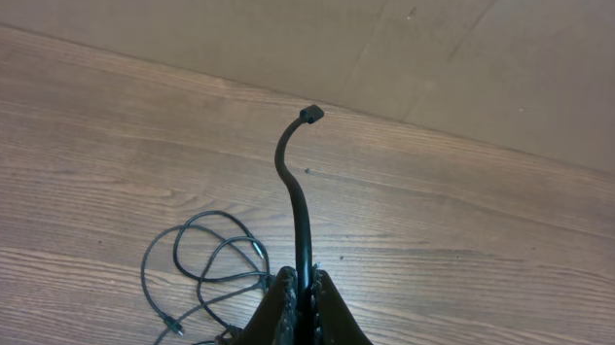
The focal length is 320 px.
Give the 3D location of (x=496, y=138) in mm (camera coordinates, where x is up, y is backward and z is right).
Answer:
(75, -686, 414)

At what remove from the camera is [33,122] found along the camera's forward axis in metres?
0.504

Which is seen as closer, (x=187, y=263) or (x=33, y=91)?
(x=187, y=263)

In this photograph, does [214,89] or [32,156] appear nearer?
[32,156]

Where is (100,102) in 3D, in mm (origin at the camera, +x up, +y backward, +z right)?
(122, -546, -359)

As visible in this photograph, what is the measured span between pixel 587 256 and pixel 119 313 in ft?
2.713

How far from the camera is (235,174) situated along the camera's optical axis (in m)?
0.538

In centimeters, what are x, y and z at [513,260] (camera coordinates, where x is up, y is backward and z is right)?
(-16.3, -57.6, 37.9)

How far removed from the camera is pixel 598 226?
65.9 cm

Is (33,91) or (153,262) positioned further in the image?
(33,91)

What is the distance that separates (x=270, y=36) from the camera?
53.6cm

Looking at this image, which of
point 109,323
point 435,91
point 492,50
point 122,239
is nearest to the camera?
point 109,323

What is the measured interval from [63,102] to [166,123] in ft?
0.559

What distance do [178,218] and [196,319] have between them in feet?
0.488

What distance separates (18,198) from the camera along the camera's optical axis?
17.68 inches

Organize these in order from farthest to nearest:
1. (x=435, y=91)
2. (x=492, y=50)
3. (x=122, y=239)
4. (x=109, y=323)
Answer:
(x=435, y=91), (x=492, y=50), (x=122, y=239), (x=109, y=323)

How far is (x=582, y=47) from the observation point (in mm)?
482

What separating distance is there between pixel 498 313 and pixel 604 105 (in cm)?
42.7

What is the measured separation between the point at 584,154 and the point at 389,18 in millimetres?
568

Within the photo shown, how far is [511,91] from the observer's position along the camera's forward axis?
0.572 metres

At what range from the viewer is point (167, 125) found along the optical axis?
0.553 metres

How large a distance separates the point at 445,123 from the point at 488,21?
0.233 metres

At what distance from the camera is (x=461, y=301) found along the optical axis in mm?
519
